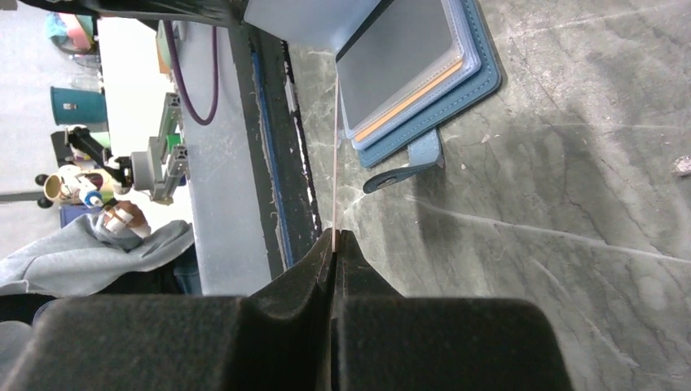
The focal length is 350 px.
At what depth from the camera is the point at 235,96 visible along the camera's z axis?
1.422ft

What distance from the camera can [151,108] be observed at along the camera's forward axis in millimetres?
2423

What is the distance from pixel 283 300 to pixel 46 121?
297.3cm

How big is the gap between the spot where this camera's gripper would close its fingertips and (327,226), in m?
0.131

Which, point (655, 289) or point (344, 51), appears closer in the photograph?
point (655, 289)

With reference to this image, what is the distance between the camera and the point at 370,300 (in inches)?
1.32

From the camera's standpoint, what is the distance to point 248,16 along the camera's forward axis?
0.182 meters

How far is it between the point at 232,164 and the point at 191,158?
0.296 meters

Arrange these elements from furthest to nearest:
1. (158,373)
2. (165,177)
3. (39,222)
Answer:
(39,222)
(165,177)
(158,373)

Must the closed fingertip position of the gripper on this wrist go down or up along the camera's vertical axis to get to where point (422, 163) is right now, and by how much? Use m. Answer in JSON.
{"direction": "up", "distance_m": 0.034}

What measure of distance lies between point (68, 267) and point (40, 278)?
5.5cm

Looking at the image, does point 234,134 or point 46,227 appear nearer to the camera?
point 234,134

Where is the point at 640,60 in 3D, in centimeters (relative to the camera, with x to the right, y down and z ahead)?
(9.0, -4.2, 10.9)

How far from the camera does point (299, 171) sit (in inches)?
12.25

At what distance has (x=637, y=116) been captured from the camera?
111mm

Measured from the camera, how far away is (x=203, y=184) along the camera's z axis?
631mm

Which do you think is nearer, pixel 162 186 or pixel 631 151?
pixel 631 151

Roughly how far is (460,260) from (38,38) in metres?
3.296

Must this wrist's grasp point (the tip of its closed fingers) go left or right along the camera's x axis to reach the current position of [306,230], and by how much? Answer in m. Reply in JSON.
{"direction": "left", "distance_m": 0.034}

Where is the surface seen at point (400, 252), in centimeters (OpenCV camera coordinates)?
(2.9, 3.5, 21.0)

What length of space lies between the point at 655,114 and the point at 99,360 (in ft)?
0.471

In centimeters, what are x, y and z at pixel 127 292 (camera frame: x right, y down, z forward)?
(-64.5, 28.4, 100.6)

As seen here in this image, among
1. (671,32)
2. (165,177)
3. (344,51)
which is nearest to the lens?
(671,32)

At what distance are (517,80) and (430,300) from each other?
0.136 m

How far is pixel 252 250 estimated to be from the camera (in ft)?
1.400

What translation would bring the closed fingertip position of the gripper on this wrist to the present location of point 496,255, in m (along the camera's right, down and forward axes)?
(0.070, 0.009, 0.008)

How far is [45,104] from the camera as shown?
2.283 metres
